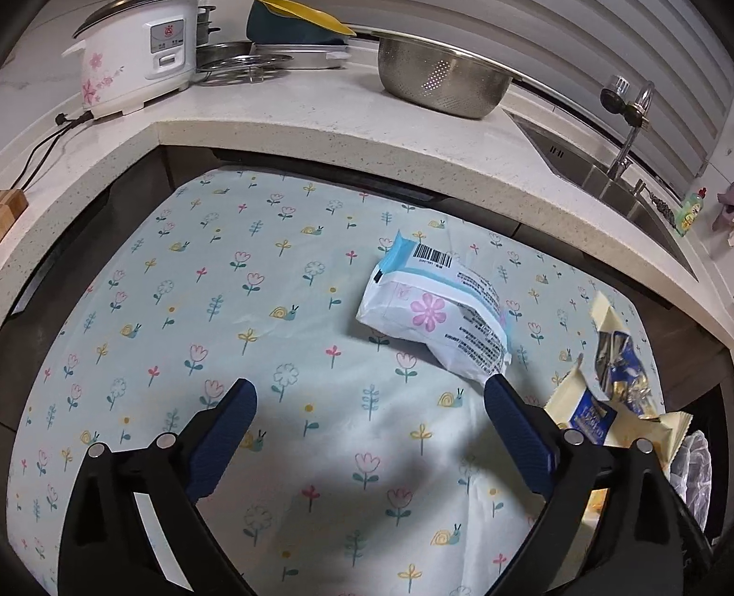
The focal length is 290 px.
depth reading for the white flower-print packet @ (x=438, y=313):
178 millimetres
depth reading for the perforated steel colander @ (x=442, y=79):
336 millimetres
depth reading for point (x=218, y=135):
277 millimetres
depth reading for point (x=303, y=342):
201 millimetres
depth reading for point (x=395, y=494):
145 millimetres
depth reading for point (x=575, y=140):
612 millimetres
